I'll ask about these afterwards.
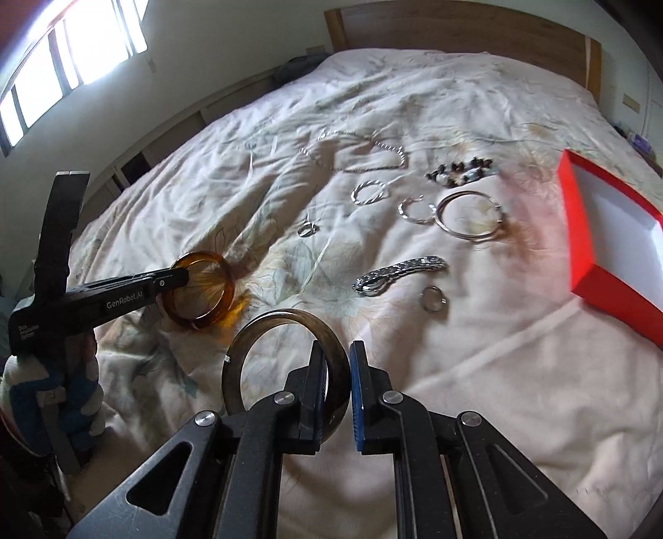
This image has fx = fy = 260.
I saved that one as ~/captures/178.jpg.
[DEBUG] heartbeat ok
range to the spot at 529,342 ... 14 centimetres
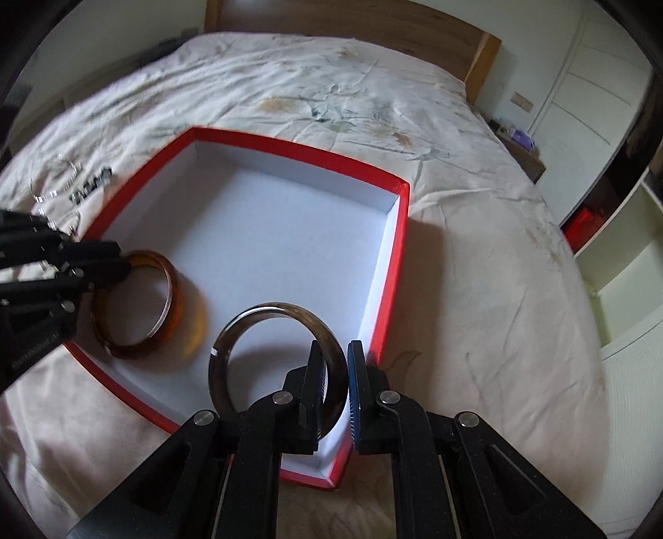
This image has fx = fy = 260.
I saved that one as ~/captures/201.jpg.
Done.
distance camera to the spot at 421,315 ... 16 centimetres
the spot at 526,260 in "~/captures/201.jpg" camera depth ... 21 centimetres
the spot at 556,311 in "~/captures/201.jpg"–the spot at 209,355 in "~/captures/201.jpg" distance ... 29 centimetres
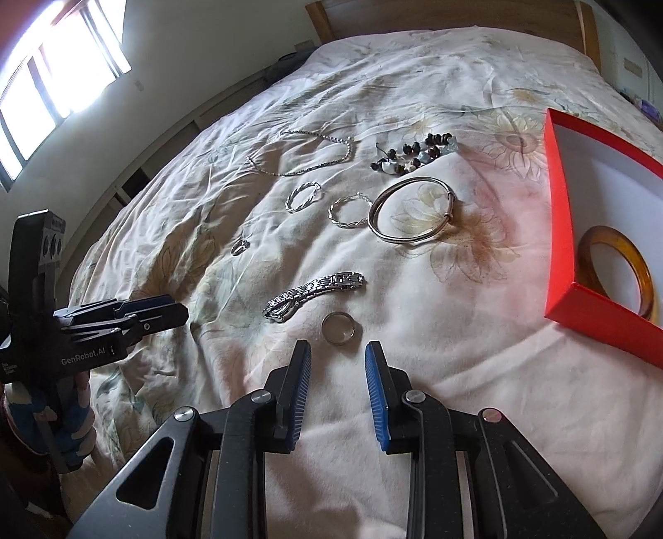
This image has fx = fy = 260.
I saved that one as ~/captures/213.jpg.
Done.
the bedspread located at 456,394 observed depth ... 11 centimetres
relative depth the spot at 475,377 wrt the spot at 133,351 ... -8 centimetres
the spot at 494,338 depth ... 12 centimetres
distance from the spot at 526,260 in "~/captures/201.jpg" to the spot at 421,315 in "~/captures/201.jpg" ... 15 centimetres
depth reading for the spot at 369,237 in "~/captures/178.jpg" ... 23 centimetres
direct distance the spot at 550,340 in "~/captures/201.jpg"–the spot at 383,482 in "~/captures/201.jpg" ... 18 centimetres
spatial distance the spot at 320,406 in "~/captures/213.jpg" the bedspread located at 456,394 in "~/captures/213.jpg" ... 7 centimetres
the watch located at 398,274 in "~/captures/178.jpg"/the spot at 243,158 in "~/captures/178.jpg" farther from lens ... the spot at 243,158 in "~/captures/178.jpg"
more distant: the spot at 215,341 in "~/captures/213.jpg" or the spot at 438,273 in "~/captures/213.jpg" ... the spot at 215,341 in "~/captures/213.jpg"
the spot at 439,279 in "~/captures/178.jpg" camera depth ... 19 centimetres
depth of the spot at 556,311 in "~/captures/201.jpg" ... 18 centimetres
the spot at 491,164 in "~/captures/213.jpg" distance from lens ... 18 centimetres
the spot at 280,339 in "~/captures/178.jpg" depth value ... 18 centimetres
